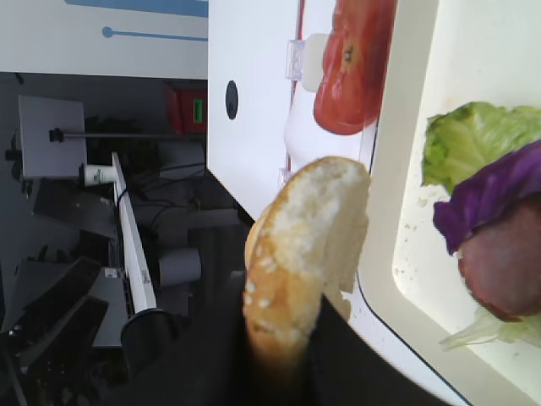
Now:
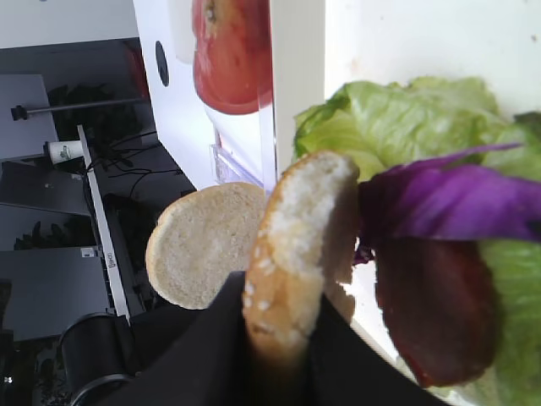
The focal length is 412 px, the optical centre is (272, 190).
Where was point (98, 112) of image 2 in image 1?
[125, 145]
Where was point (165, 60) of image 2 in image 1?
[237, 97]
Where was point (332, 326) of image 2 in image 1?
on the gripper
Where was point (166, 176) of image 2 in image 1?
[181, 212]
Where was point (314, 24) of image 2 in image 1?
[418, 71]
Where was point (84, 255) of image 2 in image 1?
[107, 275]
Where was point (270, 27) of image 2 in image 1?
[387, 70]
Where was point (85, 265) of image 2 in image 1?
[107, 285]
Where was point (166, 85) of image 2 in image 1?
[232, 118]
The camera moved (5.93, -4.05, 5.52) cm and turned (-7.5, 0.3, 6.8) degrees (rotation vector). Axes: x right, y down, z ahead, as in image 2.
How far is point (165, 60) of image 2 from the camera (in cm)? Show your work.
Match in image 1: (237, 97)
Lens distortion: small
Corrected for the turn = (237, 97) rotated by (7.5, -0.3, -6.8) degrees = (219, 44)
Shift in x = 219 − 165 = 54 px
Pixels from centre = 219 − 272 = -53 px
Depth = (focal length × move right − pixels from centre × move ahead) ÷ shift = (412 × 5.93 − (-53) × 5.52) ÷ 54 = (2443.16 − (-292.56)) ÷ 54 = 2735.72 ÷ 54 = 50.7 cm
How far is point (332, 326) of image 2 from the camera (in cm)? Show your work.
Match in image 1: it moves with the camera, so can't triangulate
Depth ≈ 8.6 cm
